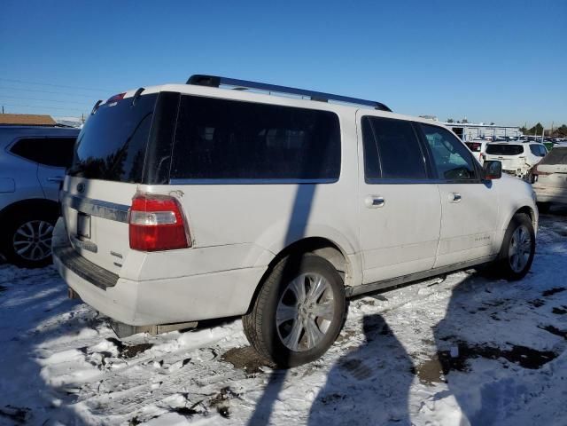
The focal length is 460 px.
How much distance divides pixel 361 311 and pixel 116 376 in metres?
2.26

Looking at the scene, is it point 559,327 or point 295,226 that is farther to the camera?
point 559,327

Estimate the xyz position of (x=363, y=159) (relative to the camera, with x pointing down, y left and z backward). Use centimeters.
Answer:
(-42, -63, -358)

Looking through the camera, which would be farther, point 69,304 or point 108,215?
point 69,304

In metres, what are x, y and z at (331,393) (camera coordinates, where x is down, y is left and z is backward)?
(1.16, -0.31, -2.95)

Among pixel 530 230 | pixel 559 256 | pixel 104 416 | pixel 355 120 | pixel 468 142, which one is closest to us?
pixel 104 416

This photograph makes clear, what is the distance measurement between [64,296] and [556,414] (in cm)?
421

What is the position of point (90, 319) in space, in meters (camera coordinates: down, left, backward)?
(0.93, 1.68, -3.99)

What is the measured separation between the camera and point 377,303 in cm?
456

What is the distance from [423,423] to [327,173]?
1.73 m

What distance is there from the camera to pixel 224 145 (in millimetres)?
2887

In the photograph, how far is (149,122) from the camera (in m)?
2.75

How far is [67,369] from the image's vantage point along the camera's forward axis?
10.5 feet

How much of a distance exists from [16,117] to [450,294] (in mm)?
36053

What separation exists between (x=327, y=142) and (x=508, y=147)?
15.9 m

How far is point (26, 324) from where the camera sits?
3.89 metres

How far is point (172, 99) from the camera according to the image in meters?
2.75

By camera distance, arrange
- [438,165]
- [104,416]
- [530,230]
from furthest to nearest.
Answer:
[530,230]
[438,165]
[104,416]

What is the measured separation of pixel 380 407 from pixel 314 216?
1.29 meters

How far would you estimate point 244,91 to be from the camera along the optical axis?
3102 millimetres

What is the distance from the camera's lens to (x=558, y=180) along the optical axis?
1003 centimetres

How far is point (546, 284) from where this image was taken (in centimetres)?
523
